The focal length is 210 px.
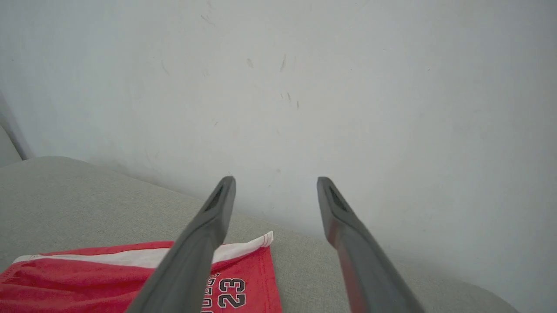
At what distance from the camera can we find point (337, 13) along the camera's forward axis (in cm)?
31.3

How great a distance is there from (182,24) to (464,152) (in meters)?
0.54

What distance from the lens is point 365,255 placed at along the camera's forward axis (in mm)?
68

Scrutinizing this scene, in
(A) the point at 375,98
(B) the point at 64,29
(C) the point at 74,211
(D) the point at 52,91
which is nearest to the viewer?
(A) the point at 375,98

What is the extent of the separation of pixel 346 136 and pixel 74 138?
2.755ft

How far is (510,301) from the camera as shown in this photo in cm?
39.0

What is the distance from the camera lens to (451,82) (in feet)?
0.98

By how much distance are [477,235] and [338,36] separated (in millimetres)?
415

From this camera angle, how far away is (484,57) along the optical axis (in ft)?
0.91

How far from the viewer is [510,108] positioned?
0.941 feet

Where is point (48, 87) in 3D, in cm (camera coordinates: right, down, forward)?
(-70.3, -25.8, 62.5)

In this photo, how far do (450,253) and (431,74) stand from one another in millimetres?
329

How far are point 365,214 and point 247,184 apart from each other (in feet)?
0.86

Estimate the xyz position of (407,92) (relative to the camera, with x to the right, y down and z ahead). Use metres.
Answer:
(0.194, -0.121, 0.324)

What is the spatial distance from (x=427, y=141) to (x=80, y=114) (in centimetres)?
87.8

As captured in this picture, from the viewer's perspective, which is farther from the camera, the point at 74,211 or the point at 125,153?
the point at 125,153

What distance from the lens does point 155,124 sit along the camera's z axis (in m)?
0.53

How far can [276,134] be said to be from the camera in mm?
426

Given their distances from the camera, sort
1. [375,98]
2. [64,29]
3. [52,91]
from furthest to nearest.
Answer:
[52,91], [64,29], [375,98]

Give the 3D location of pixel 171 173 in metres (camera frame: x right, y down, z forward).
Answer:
(-0.290, 0.003, 0.581)

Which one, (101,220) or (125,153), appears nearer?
(101,220)

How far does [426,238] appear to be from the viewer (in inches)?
15.93

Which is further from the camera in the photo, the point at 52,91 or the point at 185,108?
the point at 52,91
